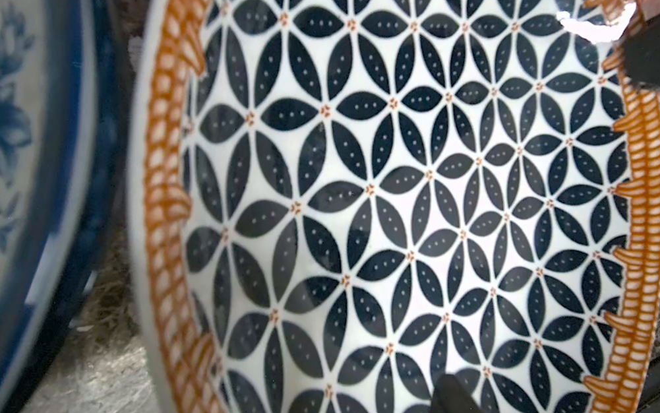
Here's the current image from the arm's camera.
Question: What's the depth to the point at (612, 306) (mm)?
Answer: 184

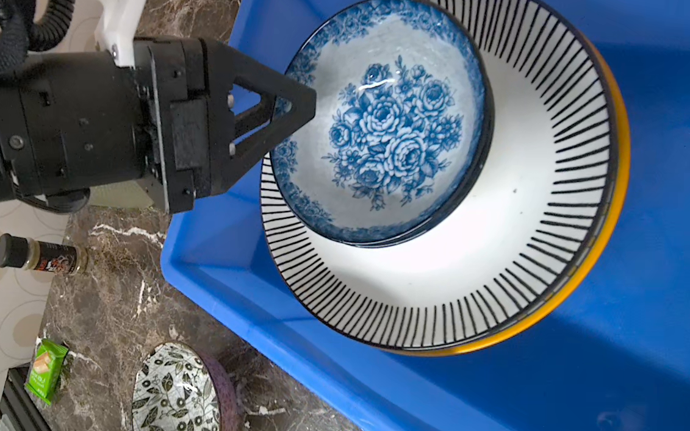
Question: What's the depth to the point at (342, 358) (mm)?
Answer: 257

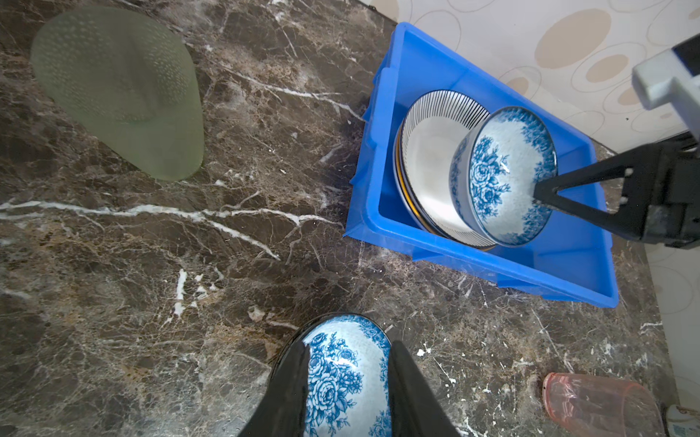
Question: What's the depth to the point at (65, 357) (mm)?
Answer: 194

